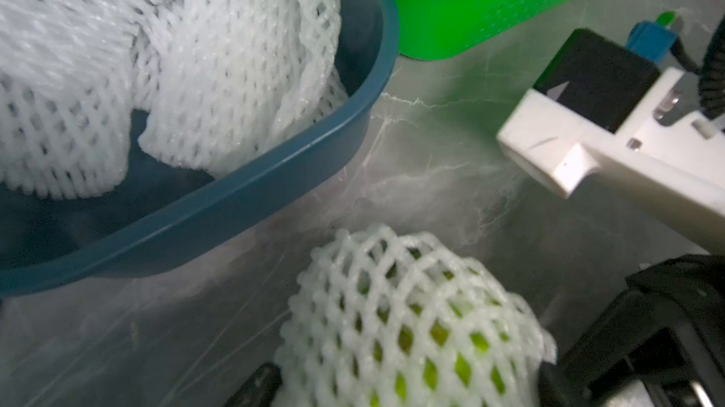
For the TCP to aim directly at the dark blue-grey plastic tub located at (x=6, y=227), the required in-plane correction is 15.9 centimeters to the left and 1.4 centimeters up.
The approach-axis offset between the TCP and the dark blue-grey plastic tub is 5.1 centimeters.
